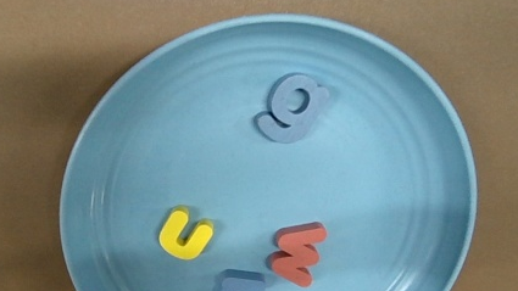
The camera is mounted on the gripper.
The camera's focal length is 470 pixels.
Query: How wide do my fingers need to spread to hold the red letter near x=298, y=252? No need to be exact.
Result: About 24 millimeters, judging by the image.
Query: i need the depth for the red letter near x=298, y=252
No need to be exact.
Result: It's about 244 millimeters away.
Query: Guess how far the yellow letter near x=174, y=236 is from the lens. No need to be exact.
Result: That's 238 millimeters.
